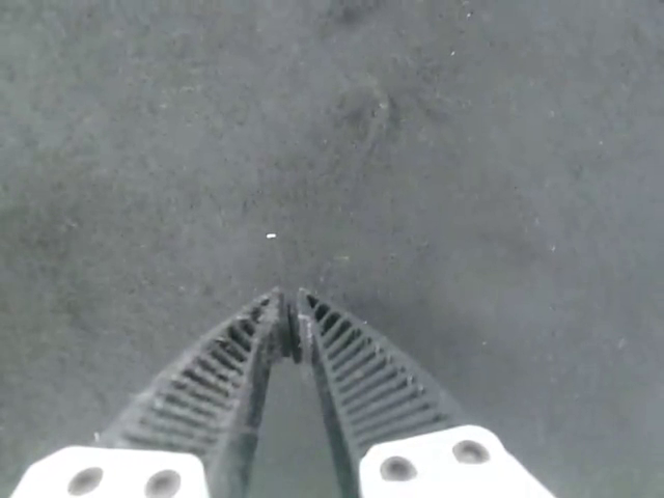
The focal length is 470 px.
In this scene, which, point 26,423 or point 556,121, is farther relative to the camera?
point 556,121

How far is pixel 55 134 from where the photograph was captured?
0.14 meters

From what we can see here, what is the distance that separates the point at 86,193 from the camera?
0.14 metres

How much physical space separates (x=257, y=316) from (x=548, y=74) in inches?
5.04

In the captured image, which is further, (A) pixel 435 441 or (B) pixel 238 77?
(B) pixel 238 77

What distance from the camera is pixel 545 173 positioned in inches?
6.33

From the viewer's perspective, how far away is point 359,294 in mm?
149

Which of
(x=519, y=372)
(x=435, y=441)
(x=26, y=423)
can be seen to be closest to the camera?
(x=435, y=441)

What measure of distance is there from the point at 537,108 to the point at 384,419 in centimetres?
12.4

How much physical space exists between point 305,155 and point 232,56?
37 millimetres

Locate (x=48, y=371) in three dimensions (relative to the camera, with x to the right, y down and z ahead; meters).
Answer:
(-0.079, 0.037, 0.135)

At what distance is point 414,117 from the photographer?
0.505 feet

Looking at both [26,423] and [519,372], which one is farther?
[519,372]

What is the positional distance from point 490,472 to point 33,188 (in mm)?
135

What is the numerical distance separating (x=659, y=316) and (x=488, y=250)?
69mm

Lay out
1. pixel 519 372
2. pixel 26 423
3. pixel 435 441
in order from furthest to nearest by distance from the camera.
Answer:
pixel 519 372, pixel 26 423, pixel 435 441

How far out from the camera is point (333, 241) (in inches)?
5.84

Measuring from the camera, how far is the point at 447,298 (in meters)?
0.15

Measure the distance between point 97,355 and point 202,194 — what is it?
5.6 cm

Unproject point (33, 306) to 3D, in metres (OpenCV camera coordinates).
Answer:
(-0.083, 0.018, 0.134)

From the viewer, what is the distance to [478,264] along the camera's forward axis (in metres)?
0.16

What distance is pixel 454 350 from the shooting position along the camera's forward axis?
0.15 meters

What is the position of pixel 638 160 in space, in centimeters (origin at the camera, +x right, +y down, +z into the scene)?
(11.0, -2.9, 16.7)
